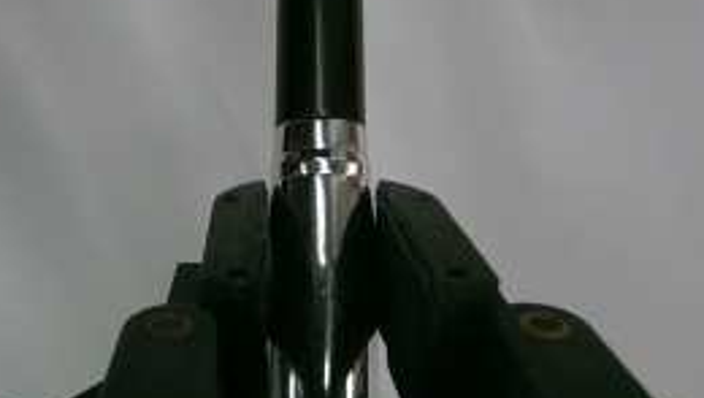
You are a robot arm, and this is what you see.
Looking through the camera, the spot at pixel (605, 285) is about 20.9 cm away.
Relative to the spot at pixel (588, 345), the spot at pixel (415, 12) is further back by 12.8 cm.
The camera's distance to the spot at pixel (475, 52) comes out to 20.0 cm.
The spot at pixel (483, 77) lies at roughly 20.0 cm from the camera.
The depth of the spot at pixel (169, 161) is 18.5 cm.
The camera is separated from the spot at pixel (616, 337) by 21.0 cm.
